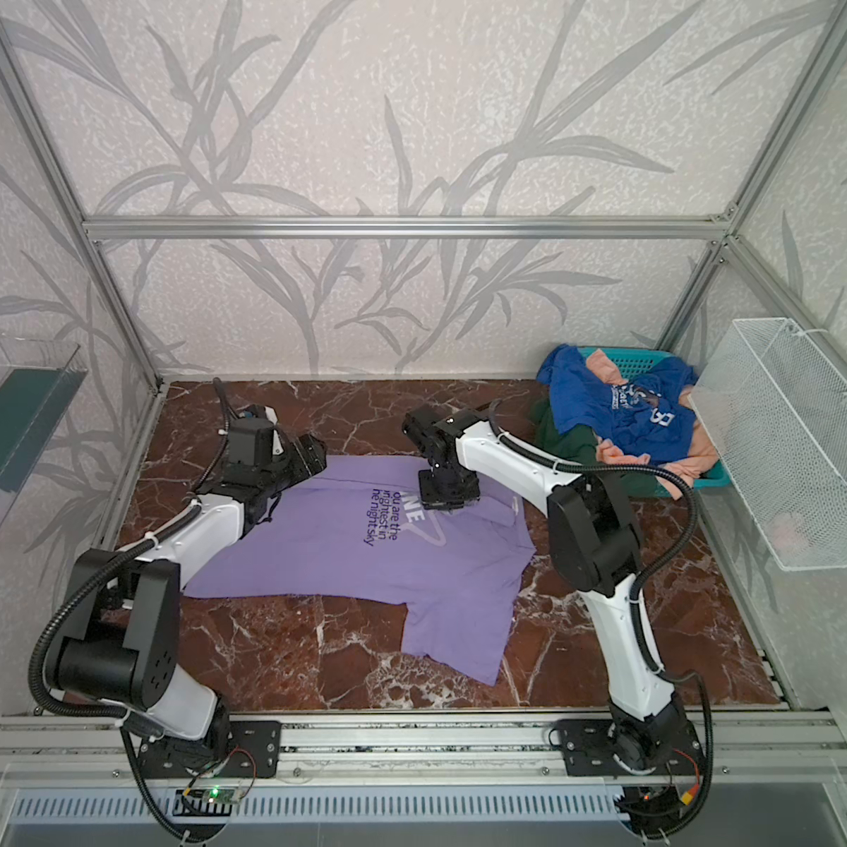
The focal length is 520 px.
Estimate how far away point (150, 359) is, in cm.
122.1
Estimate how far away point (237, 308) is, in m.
1.131
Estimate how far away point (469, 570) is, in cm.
93.6
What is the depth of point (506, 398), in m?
1.210
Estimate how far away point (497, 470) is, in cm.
68.3
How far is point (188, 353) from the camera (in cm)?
122.8
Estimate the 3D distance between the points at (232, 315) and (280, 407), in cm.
23.0
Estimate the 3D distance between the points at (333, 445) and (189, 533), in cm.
58.1
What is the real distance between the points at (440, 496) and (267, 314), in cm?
56.7
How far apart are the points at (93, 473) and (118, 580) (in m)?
0.635
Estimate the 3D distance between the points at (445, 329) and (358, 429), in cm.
30.5
